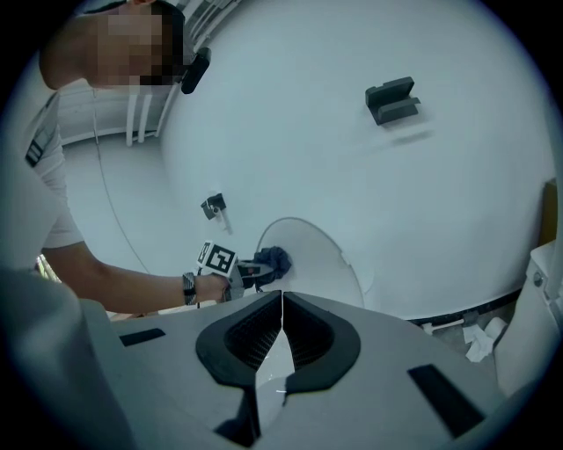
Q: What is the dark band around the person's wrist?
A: It looks like a wristwatch or bracelet.
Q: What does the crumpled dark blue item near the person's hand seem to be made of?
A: It seems to be made of fabric.
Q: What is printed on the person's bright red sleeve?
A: The person's sleeve is white, not bright red.
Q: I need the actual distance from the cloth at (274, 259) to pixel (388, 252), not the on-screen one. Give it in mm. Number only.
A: 465
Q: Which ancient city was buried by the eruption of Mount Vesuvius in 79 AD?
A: Pompeii was buried by that eruption, along with nearby towns such as Herculaneum.
